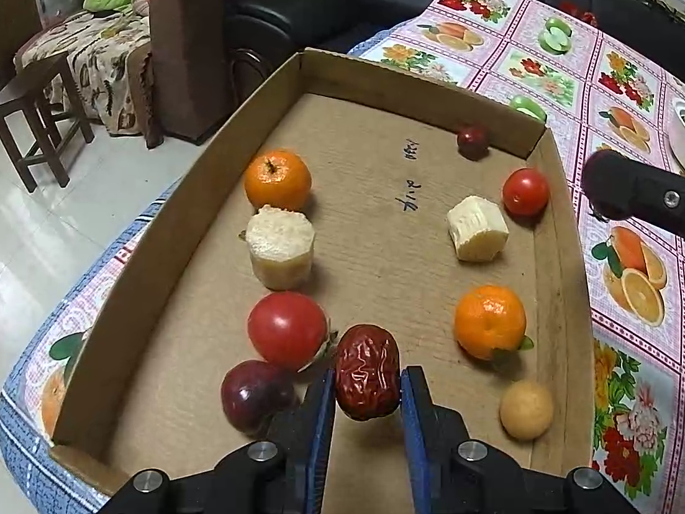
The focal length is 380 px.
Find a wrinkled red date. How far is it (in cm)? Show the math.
Pixel: (366, 349)
Opposite edges: (367, 324), (367, 419)
Apparent span = 419 - 324 = 95 px
True span ≈ 3.1 cm
Depth = focal length · true span / apparent span = 380 · 3.1 / 95 = 12.4 cm
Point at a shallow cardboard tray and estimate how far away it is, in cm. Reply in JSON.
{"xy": [141, 399], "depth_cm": 14.4}
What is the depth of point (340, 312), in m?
0.18
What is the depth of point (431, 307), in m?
0.19
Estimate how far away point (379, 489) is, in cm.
14.1
